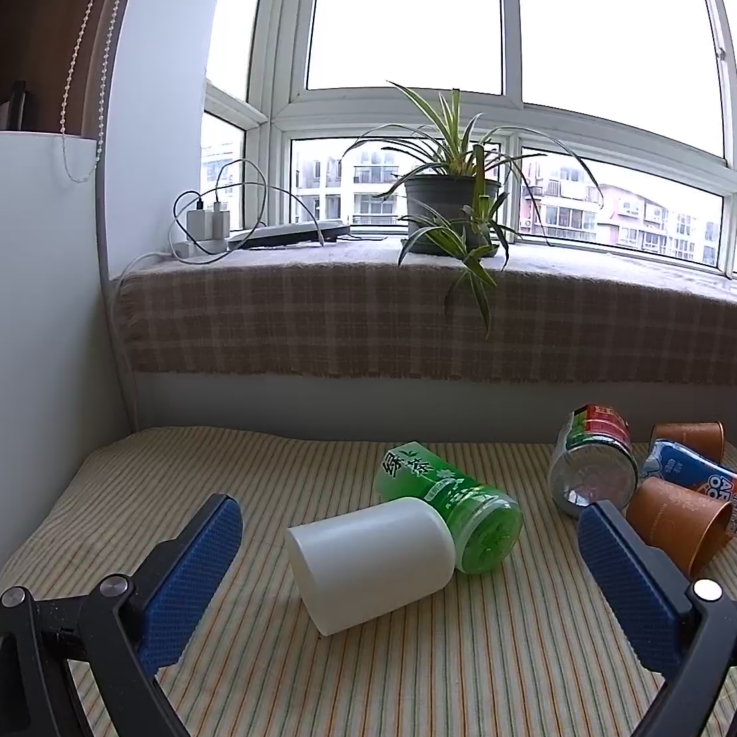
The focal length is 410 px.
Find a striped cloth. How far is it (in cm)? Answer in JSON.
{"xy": [517, 663], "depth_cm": 20.6}
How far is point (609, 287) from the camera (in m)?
0.43
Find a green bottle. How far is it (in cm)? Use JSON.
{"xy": [484, 518], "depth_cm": 25.4}
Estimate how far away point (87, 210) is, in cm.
35.9
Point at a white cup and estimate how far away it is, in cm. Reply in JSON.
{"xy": [362, 563], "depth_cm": 21.2}
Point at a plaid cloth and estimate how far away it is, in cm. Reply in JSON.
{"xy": [336, 311], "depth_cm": 43.7}
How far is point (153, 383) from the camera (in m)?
0.47
